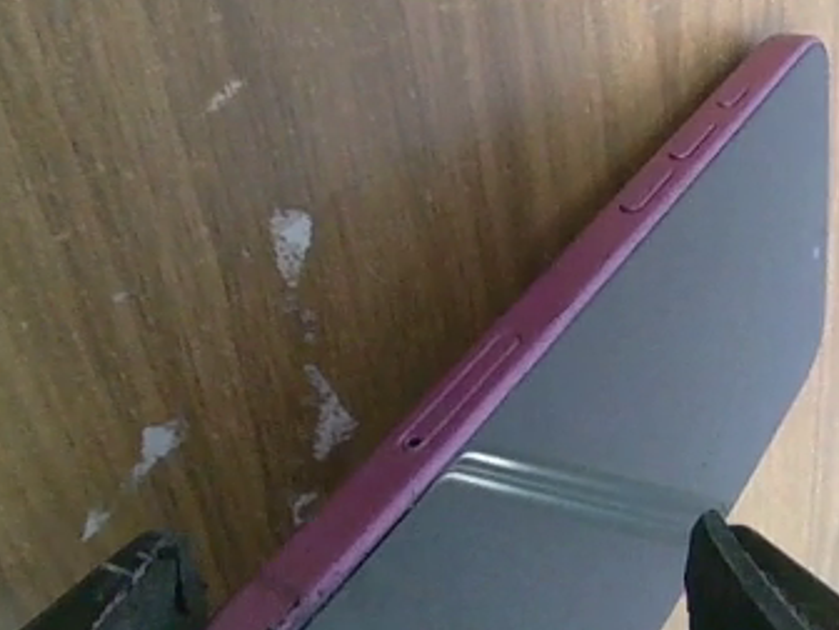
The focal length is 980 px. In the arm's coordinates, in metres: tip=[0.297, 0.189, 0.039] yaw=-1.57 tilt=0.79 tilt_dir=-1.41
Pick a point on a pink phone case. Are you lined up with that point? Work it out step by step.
Pink phone case: pixel (275, 606)
Going straight down, the gripper lands at: (422, 565)
Offset right in the picture ≈ -0.018 m
Offset up in the picture ≈ 0.006 m, ignoring height (the point only appears below the landing spot because of the viewpoint)
Picture right, in the arm's axes = (cos(yaw), sin(yaw)) = (cos(-1.57), sin(-1.57)) = (0.001, -1.000)
Picture up, in the arm's axes = (-sin(yaw), cos(yaw)) = (1.000, 0.001)
Move = offset right · picture right + offset up · picture up = -0.018 · (0.001, -1.000) + 0.006 · (1.000, 0.001) = (0.006, 0.018) m
Target = tip + move = (0.297, 0.189) + (0.006, 0.018) = (0.303, 0.207) m
Length of the move = √(0.006² + 0.018²) = 0.019 m
Lined up (within 0.02 m)? 0.019 < 0.02, so yes
